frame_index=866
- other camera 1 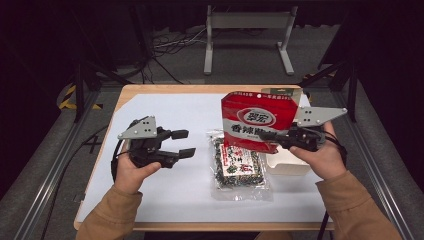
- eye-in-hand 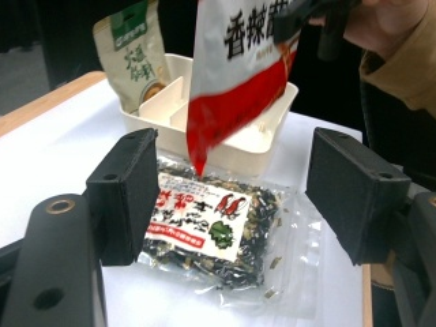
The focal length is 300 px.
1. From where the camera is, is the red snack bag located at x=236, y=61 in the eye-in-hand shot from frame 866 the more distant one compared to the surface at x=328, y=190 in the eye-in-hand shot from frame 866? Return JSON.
{"value": true}
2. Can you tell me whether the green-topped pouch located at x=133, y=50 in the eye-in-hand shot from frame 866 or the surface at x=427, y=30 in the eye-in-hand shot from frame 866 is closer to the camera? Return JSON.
{"value": "surface at x=427, y=30 in the eye-in-hand shot from frame 866"}
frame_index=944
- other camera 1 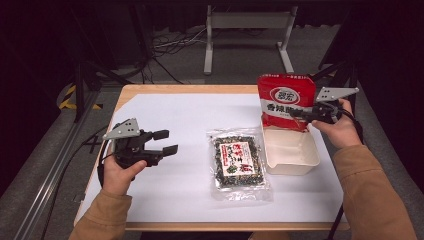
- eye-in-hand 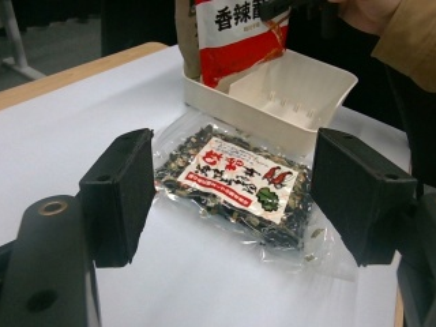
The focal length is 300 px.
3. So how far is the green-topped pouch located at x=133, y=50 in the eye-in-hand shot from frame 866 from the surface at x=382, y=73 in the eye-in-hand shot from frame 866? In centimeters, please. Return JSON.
{"value_cm": 31.7}
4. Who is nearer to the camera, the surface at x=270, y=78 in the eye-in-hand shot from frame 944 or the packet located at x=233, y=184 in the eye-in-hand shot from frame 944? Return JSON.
{"value": "packet located at x=233, y=184 in the eye-in-hand shot from frame 944"}
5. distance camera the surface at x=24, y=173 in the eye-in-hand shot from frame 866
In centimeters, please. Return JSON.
{"value_cm": 36.9}
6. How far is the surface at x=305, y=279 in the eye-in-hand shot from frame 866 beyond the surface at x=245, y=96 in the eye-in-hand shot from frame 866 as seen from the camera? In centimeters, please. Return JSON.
{"value_cm": 5.9}
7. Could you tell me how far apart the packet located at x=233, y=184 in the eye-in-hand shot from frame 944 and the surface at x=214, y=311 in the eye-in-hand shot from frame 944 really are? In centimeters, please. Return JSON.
{"value_cm": 13.6}
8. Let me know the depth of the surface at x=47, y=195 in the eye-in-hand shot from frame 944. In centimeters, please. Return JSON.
{"value_cm": 29.5}
